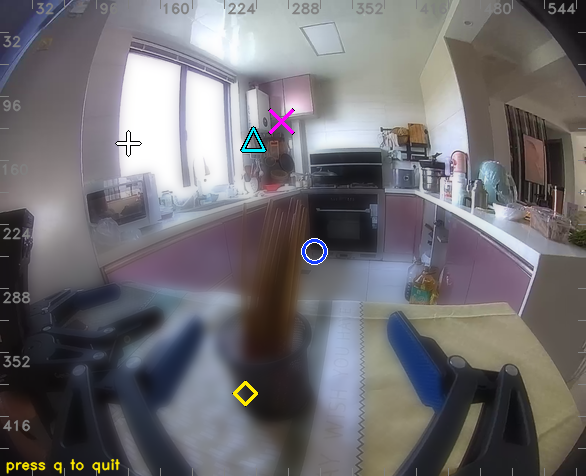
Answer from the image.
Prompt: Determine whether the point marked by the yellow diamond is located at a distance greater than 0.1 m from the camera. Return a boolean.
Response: true

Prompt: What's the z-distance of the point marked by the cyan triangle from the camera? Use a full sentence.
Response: Along the camera's viewing axis, the point marked by the cyan triangle is 2.36 m out.

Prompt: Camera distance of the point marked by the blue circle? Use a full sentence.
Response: The estimated depth of the point marked by the blue circle from the camera is 2.61 m.

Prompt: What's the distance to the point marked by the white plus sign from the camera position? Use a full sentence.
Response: The camera's distance to the point marked by the white plus sign comes out to 1.08 m.

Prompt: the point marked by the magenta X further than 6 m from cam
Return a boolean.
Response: false

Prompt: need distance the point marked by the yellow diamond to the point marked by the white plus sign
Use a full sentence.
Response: Between the point marked by the yellow diamond and the point marked by the white plus sign, the distance is 1.66 m.

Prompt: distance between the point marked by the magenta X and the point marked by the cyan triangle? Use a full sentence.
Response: As the crow flies, the point marked by the magenta X to the point marked by the cyan triangle is 0.57 m.

